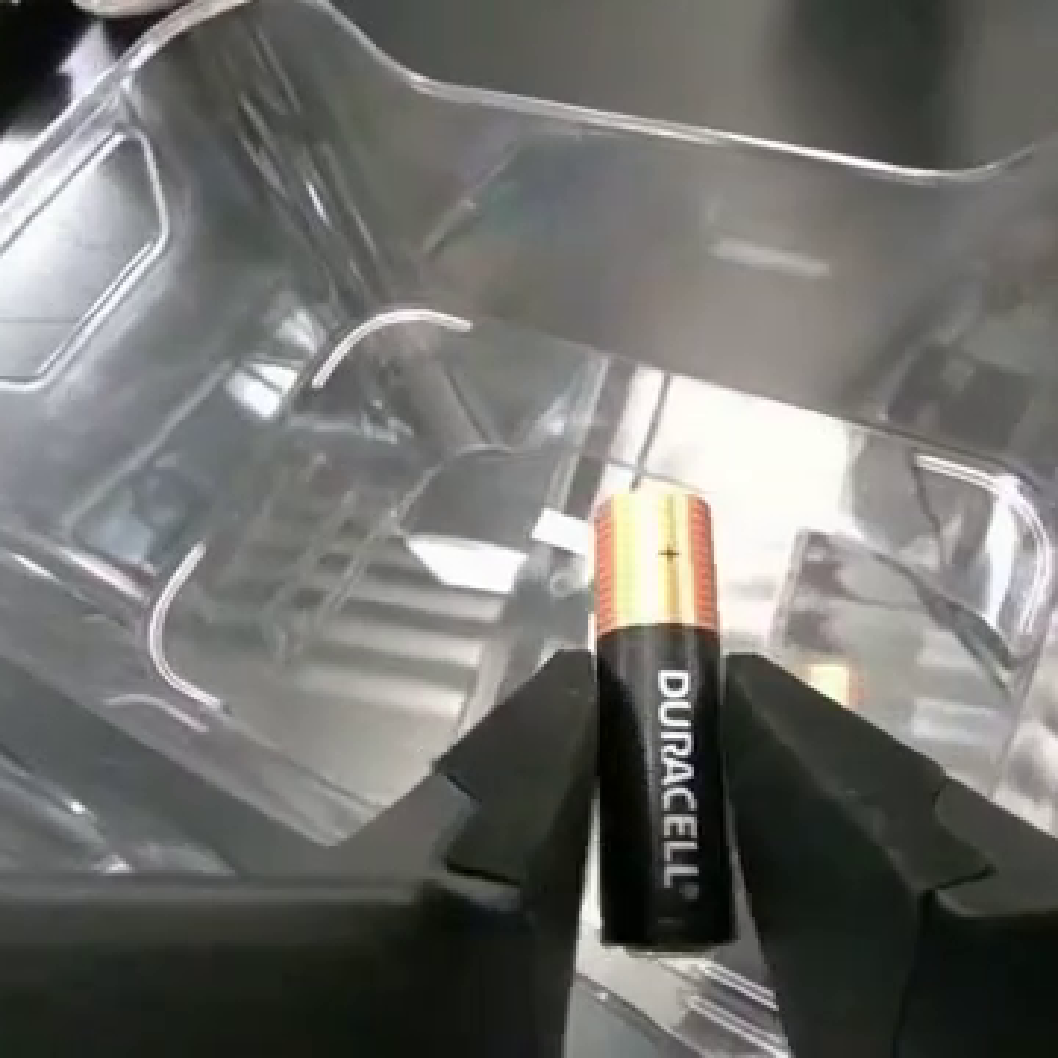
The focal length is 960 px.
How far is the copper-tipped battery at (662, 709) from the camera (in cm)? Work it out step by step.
True span ≈ 4.7 cm
Edges: (657, 489), (668, 950)
Span in the image = √((668 − 657)² + (950 − 489)²) = 461 px
Distance = focal length × true span / span in the image = 960 × 4.7 / 461 = 9.8 cm
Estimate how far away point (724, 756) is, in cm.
9.8
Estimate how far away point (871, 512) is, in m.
0.257
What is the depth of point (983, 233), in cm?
22.5
